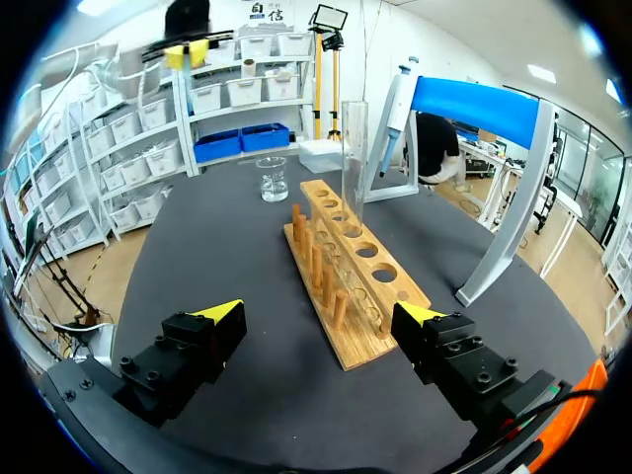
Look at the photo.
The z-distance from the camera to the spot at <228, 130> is 1878 mm.
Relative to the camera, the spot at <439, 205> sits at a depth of 419 mm.
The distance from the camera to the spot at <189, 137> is 1379 mm.
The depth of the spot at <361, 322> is 199 mm.
